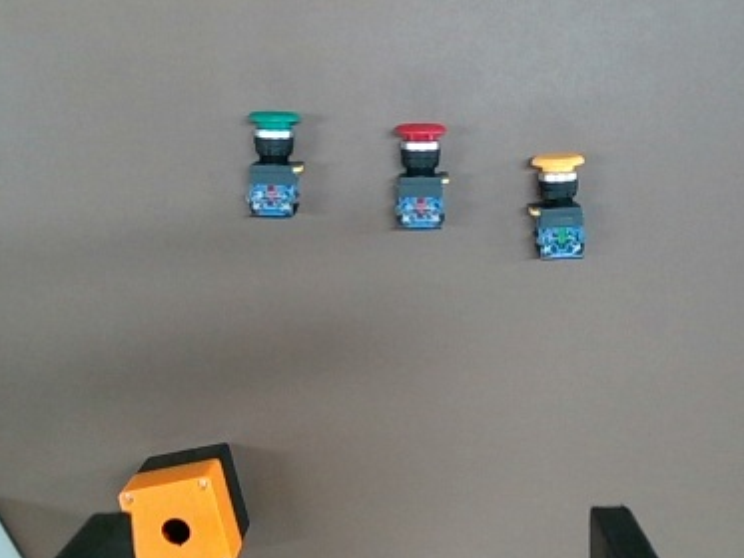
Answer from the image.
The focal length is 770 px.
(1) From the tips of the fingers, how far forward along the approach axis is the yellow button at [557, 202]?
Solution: 43.1 cm.
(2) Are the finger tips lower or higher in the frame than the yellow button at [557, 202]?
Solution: Lower.
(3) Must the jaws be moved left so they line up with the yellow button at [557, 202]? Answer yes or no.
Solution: No.
